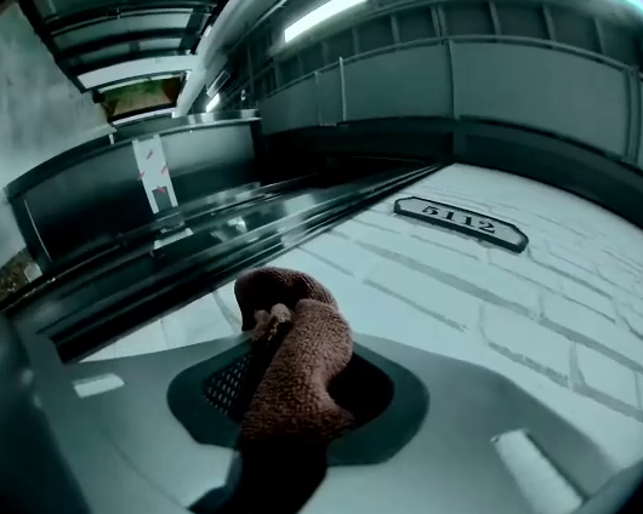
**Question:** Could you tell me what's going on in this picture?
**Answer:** A brown textured fabric item is in front of a gripper, near a pale brick wall with a plaque reading 5112 and some lit tube lights above.

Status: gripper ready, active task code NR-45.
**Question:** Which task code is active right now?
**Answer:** The active task code is NR-45.

**Question:** Depth reading at pixel <300, 236>?
**Answer:** ~27.7 centimeters

**Question:** Taking depth into account, what's the distance between the number plate @ <464, 224> and pixel <330, 196>?
**Answer:** ~25.5 centimeters

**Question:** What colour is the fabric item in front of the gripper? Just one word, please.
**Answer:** Brown

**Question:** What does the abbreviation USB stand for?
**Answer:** Universal Serial Bus

**Question:** Pixel <259, 142> and pixel <427, 312>: which is further from the camera?
**Answer:** pixel <259, 142>

**Question:** So how far away from us is the number plate @ <464, 224> in this picture?
**Answer:** ~28.9 centimeters

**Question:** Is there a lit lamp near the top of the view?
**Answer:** Yes, a long bright light is lit near the top.

